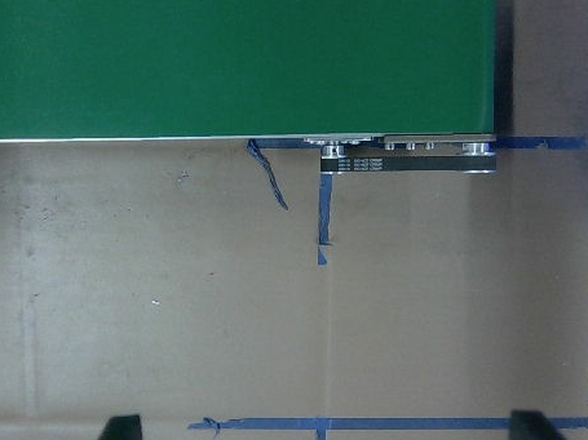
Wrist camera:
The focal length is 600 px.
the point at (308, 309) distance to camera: 20.0 inches.
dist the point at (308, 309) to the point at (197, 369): 4.2 inches.
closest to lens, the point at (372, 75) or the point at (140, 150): The point at (372, 75).
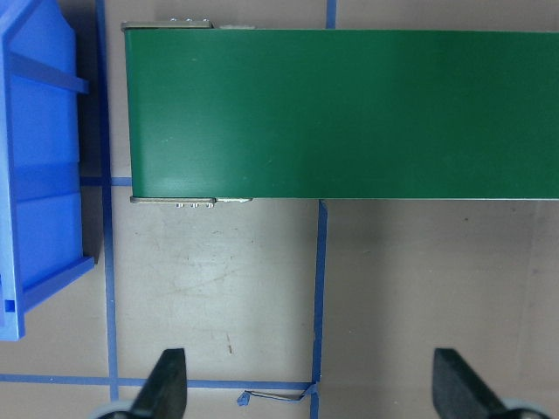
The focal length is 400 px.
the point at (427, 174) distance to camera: 14.8 inches.
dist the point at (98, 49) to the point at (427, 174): 14.1 inches.
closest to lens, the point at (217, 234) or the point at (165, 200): The point at (165, 200).
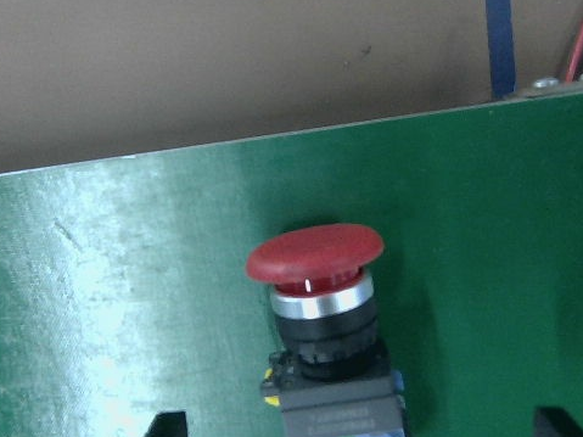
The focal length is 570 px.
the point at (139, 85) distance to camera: 9.8 inches.
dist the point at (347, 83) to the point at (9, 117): 5.9 inches.
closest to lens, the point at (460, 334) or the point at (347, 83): The point at (460, 334).
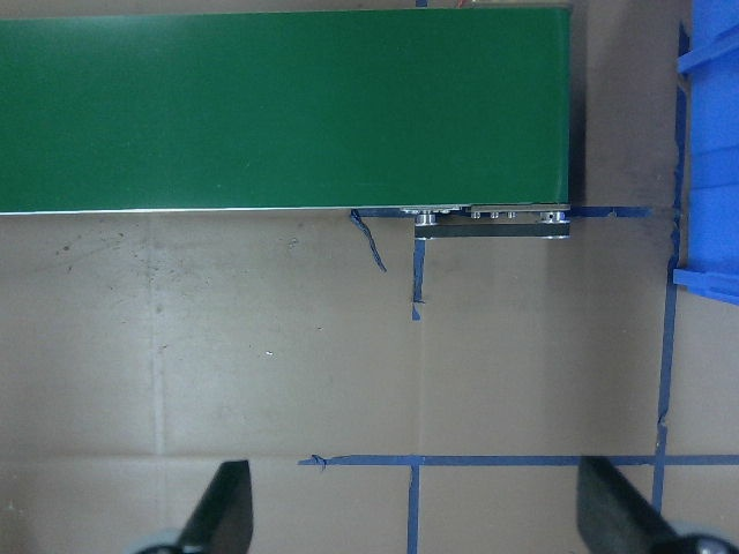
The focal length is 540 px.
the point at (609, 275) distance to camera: 19.8 inches.
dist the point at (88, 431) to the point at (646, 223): 22.3 inches.
